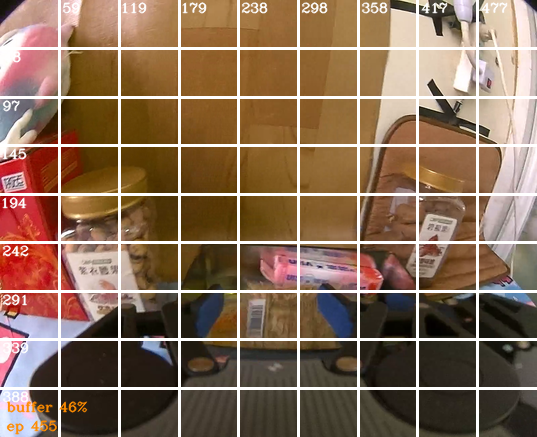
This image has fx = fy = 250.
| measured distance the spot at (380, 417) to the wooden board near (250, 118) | 11.8 inches. |
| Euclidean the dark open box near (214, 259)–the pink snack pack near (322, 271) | 4.3 inches. |
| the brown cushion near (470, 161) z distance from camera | 13.8 inches. |
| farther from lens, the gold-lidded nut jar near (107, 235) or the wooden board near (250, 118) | The wooden board. |
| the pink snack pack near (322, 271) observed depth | 9.6 inches. |
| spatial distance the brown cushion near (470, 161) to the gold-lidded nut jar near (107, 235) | 21.8 inches. |
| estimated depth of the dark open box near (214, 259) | 9.8 inches. |
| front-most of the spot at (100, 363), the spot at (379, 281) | The spot at (100, 363). |
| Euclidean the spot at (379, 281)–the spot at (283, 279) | 4.2 inches. |
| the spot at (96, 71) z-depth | 7.7 inches. |
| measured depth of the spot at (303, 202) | 14.0 inches. |
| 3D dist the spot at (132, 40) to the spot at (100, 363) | 12.4 inches. |
